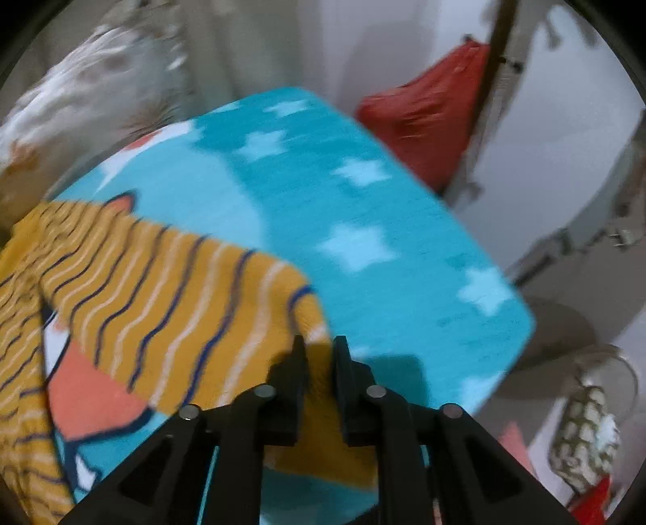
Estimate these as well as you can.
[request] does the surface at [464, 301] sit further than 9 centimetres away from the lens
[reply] Yes
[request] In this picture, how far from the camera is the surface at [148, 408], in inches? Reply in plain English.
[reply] In camera coordinates, the surface at [148, 408] has a depth of 4.6 inches.
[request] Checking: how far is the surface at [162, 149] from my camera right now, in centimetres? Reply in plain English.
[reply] Relative to the camera, the surface at [162, 149] sits at a depth of 23.8 centimetres.
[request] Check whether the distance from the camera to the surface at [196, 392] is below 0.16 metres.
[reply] Yes
